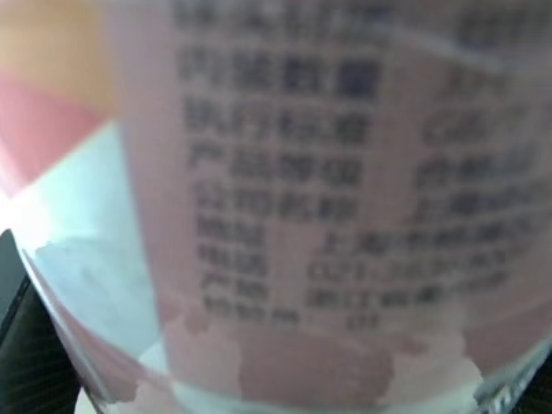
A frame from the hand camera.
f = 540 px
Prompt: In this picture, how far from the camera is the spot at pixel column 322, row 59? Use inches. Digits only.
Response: 1.6

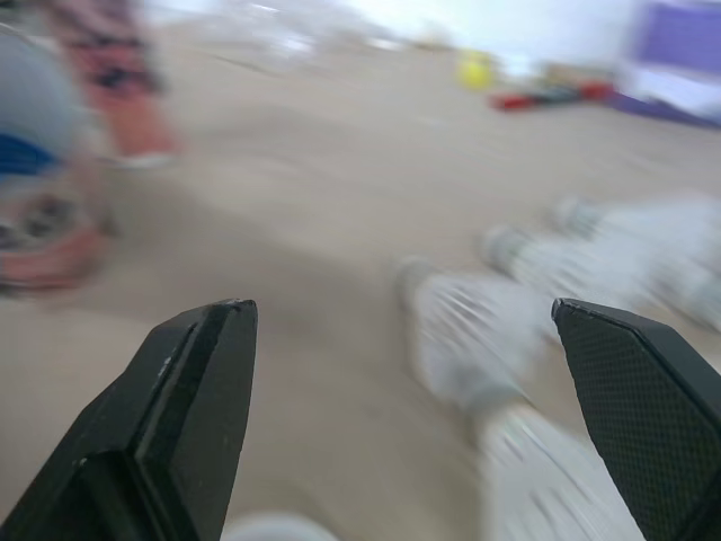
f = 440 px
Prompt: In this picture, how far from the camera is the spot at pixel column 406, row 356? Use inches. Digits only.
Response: 8.2

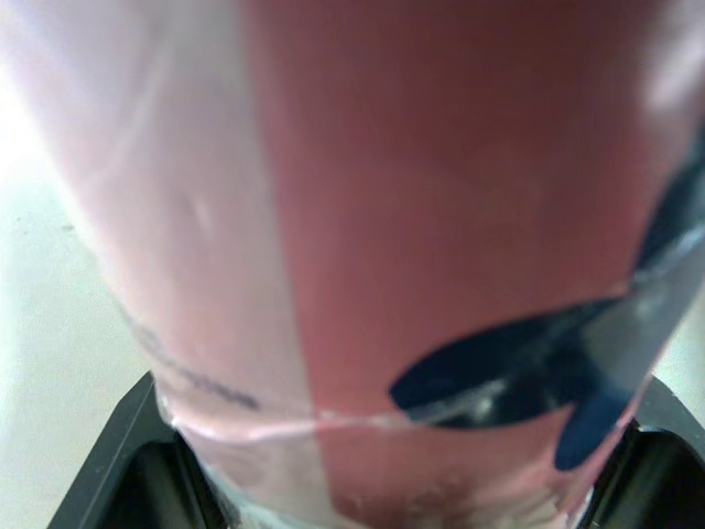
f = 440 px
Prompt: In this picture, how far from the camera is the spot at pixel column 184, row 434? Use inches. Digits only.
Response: 2.4

